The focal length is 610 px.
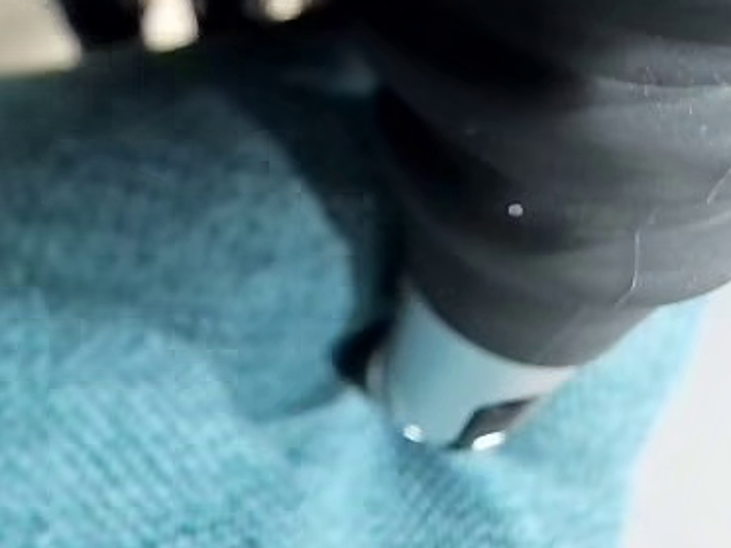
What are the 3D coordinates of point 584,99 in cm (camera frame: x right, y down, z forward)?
(2.1, -1.7, 6.1)

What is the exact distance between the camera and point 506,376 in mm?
77

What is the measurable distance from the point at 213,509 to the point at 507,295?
1.80 inches

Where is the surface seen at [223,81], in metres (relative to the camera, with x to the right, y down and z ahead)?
(-0.019, -0.026, 0.080)

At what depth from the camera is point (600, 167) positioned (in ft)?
0.205

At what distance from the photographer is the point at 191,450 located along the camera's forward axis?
0.077 meters

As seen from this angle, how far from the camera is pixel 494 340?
0.236 ft

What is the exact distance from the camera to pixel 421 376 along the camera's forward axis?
0.083 metres

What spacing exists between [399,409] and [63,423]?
0.045 m

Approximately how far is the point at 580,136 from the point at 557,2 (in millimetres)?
13

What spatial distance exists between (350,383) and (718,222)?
48 mm

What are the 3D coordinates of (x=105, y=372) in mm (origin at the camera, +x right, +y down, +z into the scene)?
(-33, 12, 75)

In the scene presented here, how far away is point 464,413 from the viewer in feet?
0.283

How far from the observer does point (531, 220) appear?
0.065 metres

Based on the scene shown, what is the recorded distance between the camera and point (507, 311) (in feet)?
0.222

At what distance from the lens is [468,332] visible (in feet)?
0.239
